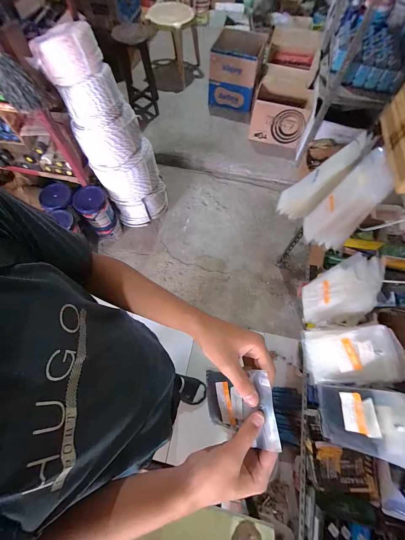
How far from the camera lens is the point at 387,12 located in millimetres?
1703

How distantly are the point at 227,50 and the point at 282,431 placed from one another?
2615mm

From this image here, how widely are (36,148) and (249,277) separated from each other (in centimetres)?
139.1

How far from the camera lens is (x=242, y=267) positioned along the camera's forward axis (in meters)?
1.56

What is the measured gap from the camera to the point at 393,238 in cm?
98.4

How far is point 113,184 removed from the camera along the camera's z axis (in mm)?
1378

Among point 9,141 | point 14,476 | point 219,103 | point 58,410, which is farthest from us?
point 219,103

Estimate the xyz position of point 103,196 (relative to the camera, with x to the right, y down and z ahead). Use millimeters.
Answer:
(-568, -425, 1372)

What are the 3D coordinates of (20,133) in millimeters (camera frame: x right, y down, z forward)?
(-902, -678, 1184)

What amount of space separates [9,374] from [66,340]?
58mm

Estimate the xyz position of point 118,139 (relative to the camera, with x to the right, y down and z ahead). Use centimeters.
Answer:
(-40.8, -63.6, 116.4)

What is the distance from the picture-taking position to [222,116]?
2.21 metres

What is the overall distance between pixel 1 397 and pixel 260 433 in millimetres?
291

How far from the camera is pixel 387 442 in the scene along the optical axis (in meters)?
0.37

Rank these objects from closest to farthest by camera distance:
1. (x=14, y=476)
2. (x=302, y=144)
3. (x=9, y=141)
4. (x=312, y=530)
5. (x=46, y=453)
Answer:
(x=14, y=476), (x=46, y=453), (x=312, y=530), (x=9, y=141), (x=302, y=144)

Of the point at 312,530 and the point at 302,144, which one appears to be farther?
the point at 302,144

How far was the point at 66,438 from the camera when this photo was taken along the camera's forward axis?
226 millimetres

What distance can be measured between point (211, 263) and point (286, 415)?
0.96 m

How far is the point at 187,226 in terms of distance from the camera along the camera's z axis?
5.692 ft

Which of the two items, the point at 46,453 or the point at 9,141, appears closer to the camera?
the point at 46,453

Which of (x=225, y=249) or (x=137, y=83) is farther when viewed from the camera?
(x=137, y=83)

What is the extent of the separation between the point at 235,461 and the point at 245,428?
0.04 meters

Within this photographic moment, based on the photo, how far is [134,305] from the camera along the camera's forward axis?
1.287ft
